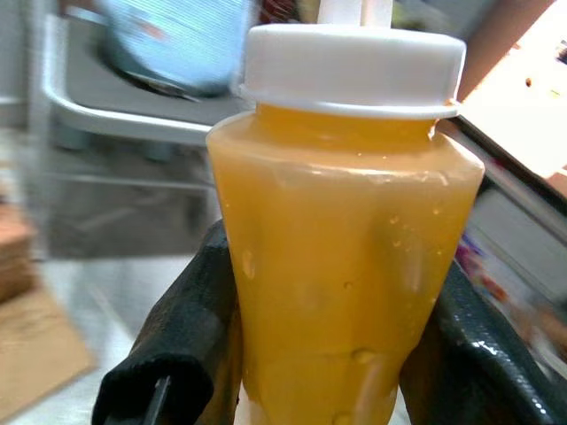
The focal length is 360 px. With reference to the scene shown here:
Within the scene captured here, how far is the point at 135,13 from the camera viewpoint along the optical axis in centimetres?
63.6

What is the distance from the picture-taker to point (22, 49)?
2.910ft

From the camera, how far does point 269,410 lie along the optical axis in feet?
0.235

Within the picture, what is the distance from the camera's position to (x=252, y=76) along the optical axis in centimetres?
6.2

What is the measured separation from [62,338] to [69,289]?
10.5 cm

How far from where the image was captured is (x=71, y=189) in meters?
0.935

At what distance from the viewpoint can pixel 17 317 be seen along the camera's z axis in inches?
29.94

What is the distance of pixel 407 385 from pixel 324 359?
0.69 inches

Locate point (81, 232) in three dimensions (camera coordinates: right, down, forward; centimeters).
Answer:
(-49.8, 5.8, 88.0)

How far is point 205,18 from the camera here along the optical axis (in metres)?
0.675

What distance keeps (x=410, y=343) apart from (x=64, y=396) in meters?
0.861

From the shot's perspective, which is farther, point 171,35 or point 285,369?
point 171,35

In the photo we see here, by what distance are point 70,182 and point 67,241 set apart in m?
0.180

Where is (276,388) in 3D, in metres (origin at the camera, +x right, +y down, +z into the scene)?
(-0.001, 0.034, 0.068)

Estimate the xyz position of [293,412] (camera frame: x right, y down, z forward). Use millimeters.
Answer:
(2, 40, 70)

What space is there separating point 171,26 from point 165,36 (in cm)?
2.4

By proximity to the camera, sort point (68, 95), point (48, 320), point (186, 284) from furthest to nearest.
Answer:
1. point (48, 320)
2. point (68, 95)
3. point (186, 284)

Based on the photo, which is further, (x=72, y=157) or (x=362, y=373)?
(x=72, y=157)

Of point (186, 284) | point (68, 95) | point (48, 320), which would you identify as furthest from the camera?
point (48, 320)

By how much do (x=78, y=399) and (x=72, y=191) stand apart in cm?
50.3

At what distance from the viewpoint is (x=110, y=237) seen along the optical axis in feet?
2.968

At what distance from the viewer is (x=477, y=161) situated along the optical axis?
0.212ft

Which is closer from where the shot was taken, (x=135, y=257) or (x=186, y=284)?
(x=186, y=284)
